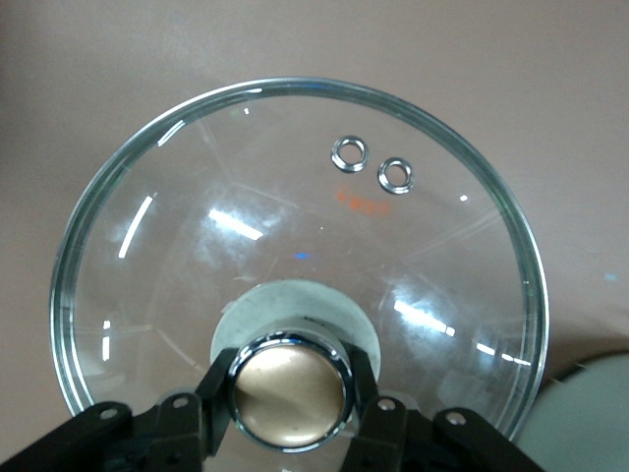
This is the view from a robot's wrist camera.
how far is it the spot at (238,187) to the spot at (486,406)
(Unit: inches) 10.8
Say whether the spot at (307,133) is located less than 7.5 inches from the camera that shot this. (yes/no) No.
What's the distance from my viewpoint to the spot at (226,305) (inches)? 14.4
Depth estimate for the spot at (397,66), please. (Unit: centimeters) 35.7
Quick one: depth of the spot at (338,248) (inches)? 14.7
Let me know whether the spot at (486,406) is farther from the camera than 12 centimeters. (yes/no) Yes.
